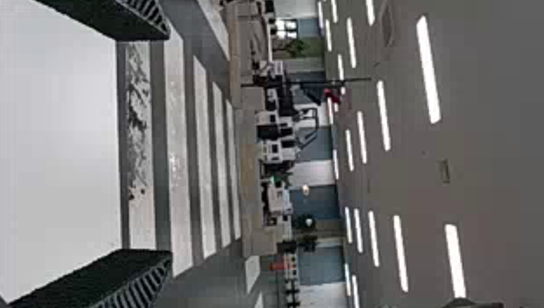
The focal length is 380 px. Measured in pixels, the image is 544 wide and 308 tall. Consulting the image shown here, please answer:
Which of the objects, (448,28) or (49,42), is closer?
(49,42)

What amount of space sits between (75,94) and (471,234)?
12.541 feet

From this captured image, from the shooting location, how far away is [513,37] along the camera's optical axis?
255.4cm

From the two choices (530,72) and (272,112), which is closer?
(530,72)

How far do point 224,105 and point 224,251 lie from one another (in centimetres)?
219.2

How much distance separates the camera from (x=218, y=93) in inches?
218.81

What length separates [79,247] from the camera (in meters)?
0.571

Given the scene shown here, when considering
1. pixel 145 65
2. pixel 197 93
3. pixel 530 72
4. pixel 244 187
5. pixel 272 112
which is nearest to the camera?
pixel 530 72

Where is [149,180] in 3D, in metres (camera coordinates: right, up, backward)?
(-0.868, -0.184, -2.807)

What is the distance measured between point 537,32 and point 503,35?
1.435ft

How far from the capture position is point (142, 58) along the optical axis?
9.367ft

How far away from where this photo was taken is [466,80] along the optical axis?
338.1 cm

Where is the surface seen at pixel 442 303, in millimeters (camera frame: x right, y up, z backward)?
(2078, -1837, -4482)

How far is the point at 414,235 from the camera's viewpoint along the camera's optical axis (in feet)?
18.073

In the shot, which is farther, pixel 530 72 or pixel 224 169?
pixel 224 169

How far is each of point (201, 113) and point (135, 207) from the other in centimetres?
206.8

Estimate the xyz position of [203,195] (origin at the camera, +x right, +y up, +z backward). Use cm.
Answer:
(-74.5, -45.8, -428.3)

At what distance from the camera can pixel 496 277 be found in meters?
3.133

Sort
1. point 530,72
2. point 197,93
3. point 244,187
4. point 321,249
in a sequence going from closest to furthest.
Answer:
point 530,72, point 197,93, point 244,187, point 321,249

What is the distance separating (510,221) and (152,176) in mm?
2786

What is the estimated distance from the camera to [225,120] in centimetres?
602.5

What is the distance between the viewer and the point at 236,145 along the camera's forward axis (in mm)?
6741

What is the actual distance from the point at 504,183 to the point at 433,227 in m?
1.864
